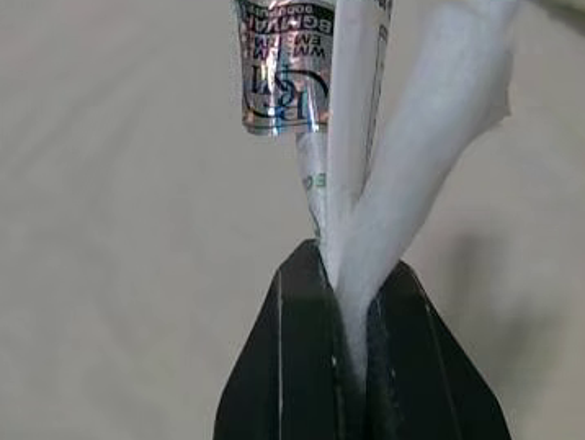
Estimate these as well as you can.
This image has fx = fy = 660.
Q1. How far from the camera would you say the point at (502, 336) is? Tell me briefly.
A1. It's 23.6cm away.

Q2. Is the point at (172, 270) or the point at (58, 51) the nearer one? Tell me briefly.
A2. The point at (172, 270) is closer.

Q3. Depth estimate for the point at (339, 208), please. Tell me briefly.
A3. About 9.0cm.

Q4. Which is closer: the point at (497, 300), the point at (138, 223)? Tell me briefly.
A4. The point at (497, 300) is closer.

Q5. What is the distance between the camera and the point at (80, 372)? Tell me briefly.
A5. Its depth is about 28.9cm.

